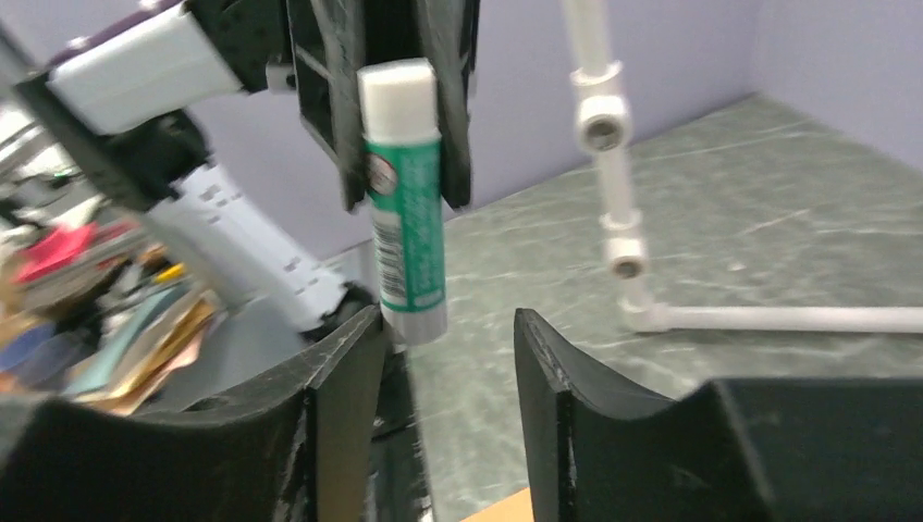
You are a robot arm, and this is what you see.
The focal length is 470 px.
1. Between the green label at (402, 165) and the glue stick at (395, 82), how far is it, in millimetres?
Close to 19 mm.
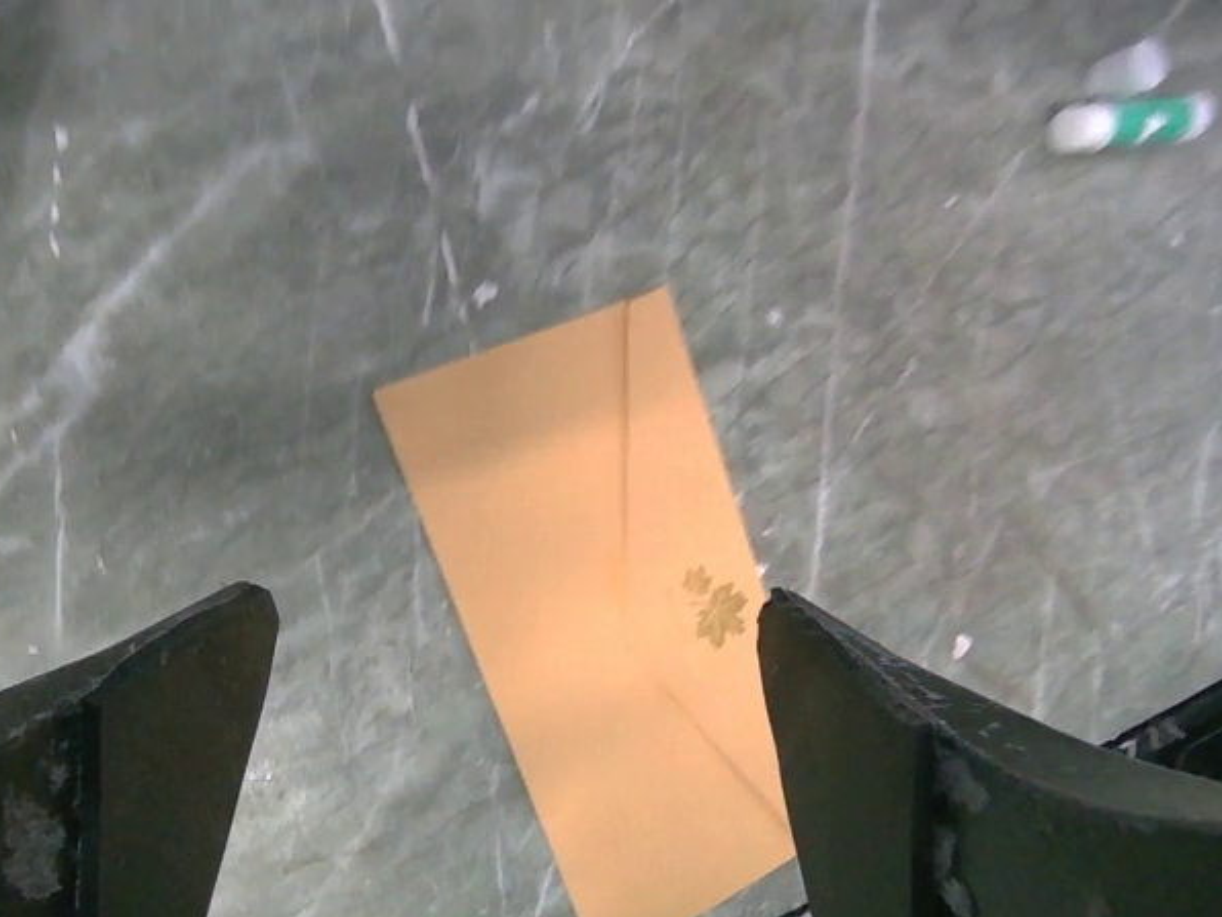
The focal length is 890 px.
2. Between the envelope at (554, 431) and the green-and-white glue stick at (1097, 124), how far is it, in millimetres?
Close to 267 mm.
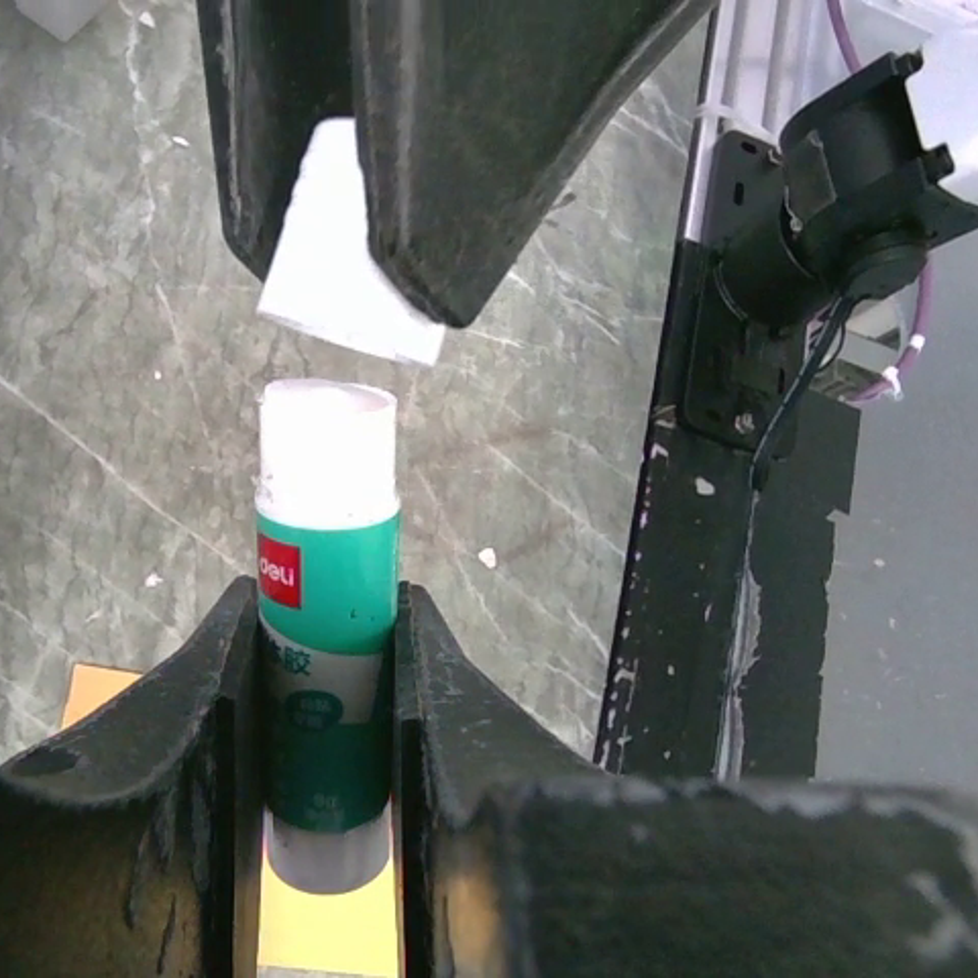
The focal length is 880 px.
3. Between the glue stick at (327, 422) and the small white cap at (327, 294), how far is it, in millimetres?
Close to 24 mm.
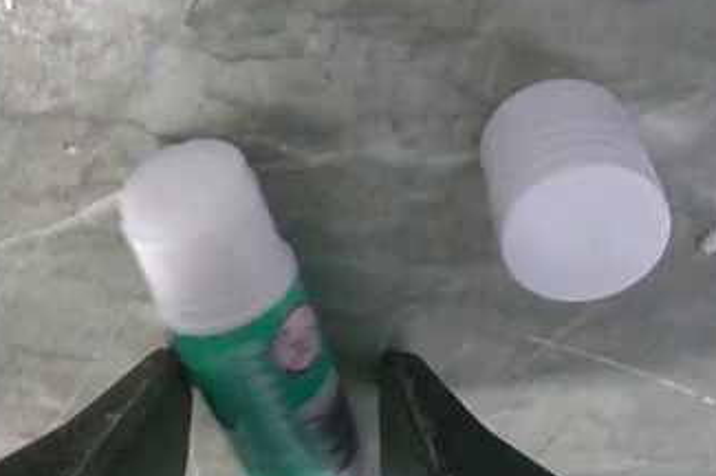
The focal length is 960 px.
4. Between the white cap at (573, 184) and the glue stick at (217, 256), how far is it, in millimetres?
Close to 45 mm.
